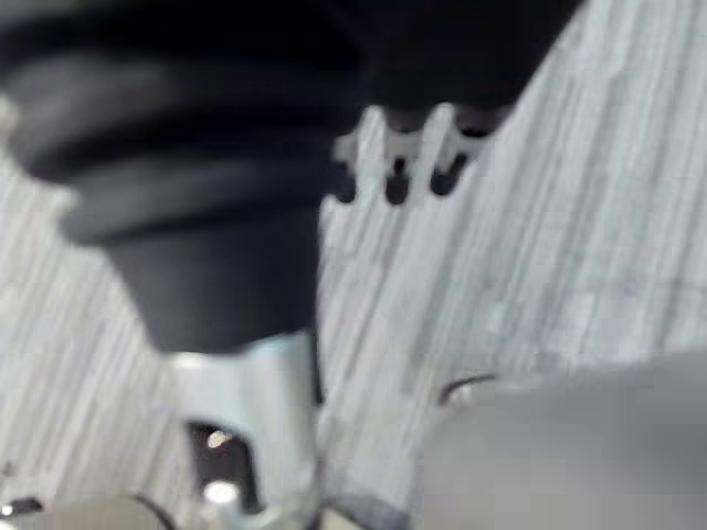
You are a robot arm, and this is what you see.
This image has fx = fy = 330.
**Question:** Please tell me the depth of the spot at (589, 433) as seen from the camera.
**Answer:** That's 10.0 cm.

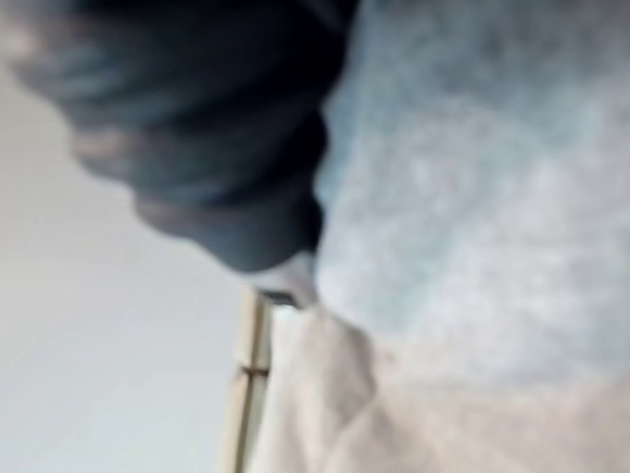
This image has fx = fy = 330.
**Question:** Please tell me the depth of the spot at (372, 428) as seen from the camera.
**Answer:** That's 7.4 cm.

